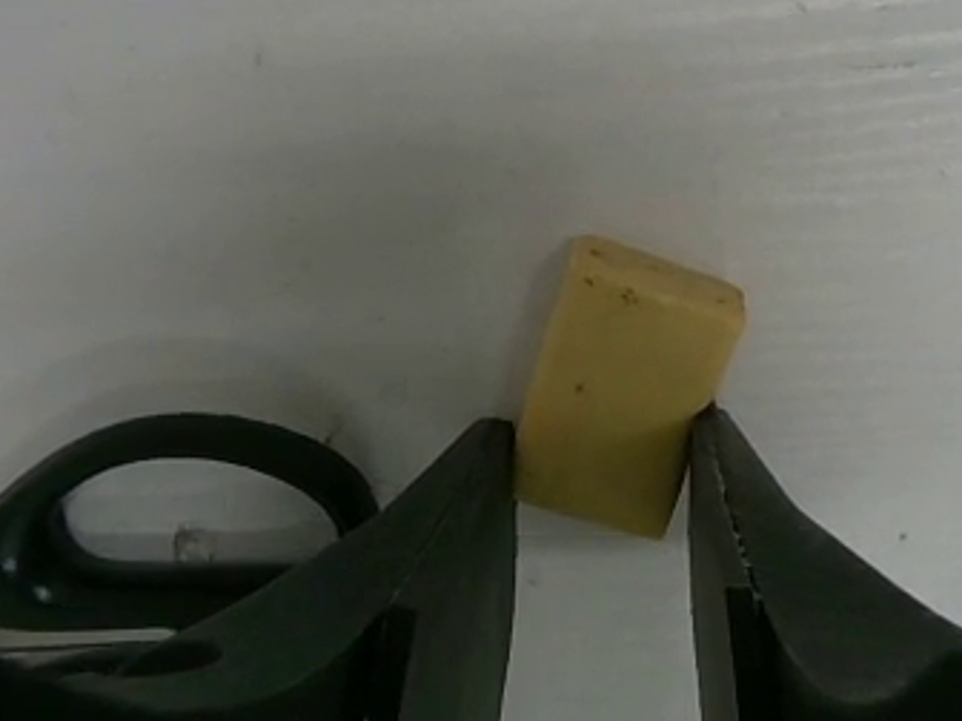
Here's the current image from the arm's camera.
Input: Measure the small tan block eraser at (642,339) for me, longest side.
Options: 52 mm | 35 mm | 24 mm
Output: 35 mm
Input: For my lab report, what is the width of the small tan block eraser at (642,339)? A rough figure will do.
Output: 20 mm.
